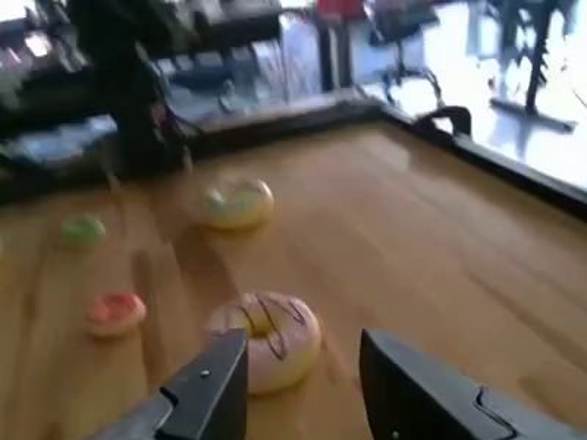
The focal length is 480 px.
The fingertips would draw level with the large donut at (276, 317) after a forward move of 19.0 centimeters.
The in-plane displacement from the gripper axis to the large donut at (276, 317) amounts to 0.6 centimeters to the left and 8.8 centimeters down.
